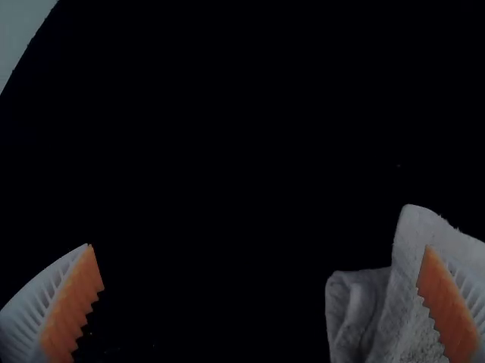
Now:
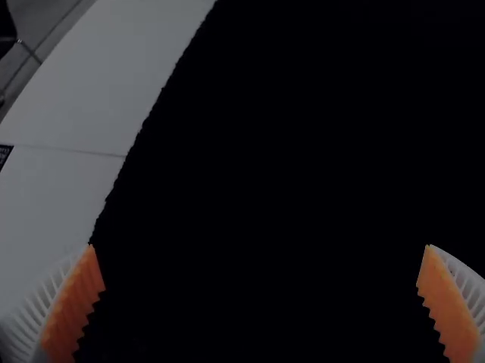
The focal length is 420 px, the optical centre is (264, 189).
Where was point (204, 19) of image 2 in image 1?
out of view
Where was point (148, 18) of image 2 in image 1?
out of view
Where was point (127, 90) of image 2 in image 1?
out of view
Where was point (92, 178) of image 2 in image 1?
out of view
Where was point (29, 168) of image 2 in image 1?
out of view
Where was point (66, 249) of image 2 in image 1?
out of view
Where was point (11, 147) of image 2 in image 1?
out of view
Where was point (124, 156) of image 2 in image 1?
out of view
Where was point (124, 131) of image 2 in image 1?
out of view
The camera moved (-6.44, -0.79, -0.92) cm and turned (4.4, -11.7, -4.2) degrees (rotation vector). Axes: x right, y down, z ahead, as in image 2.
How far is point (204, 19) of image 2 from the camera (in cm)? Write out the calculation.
Same point in image 1: out of view, so can't triangulate
Depth ≈ 43.7 cm
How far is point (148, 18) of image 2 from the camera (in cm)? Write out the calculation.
Same point in image 1: out of view, so can't triangulate
Depth ≈ 45.1 cm
